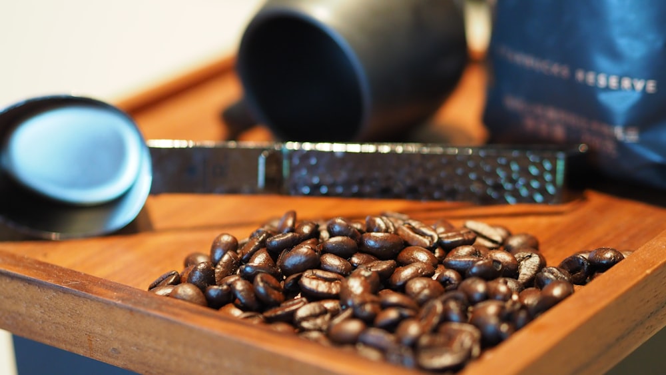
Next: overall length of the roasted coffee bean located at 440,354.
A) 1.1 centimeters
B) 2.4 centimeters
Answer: A) 1.1 centimeters
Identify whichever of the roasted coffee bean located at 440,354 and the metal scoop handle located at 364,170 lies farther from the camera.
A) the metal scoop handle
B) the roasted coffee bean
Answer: A) the metal scoop handle
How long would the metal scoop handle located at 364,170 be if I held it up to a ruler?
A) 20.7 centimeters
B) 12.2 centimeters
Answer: B) 12.2 centimeters
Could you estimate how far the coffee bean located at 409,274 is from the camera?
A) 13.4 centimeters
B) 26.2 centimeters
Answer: B) 26.2 centimeters
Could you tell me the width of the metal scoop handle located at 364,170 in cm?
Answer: 1.6 centimeters
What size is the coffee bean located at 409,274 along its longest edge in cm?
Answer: 1.1 centimeters
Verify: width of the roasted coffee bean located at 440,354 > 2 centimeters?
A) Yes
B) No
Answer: B) No
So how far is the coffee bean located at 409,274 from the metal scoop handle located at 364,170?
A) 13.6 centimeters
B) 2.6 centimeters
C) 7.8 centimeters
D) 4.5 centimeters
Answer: C) 7.8 centimeters
